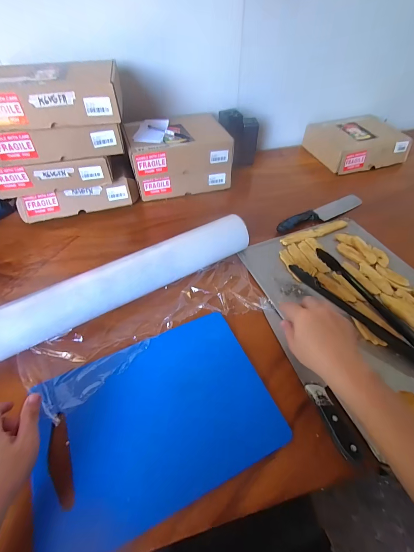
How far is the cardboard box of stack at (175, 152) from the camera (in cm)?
73.1
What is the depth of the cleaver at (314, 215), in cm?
69.9
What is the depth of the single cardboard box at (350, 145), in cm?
88.3
